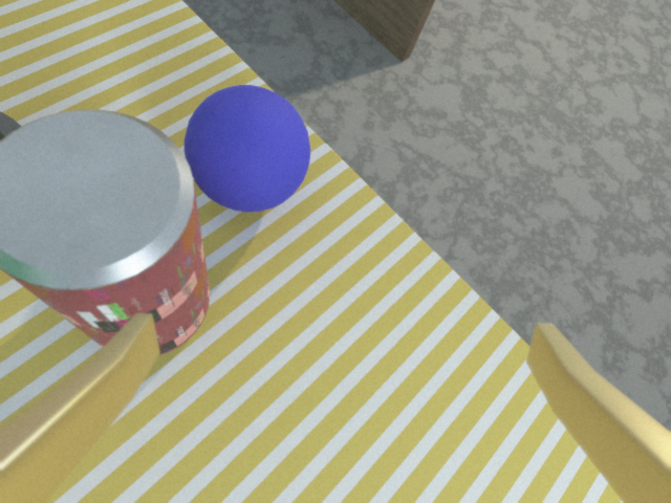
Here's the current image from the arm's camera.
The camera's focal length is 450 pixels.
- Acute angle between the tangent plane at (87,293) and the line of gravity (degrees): 1 degree
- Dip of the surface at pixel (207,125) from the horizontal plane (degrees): 39 degrees
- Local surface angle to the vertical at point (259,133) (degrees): 67 degrees
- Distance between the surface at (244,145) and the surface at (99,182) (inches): 3.7 inches
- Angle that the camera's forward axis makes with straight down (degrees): 26 degrees
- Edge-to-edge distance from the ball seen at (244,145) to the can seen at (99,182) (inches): 1.0 inches
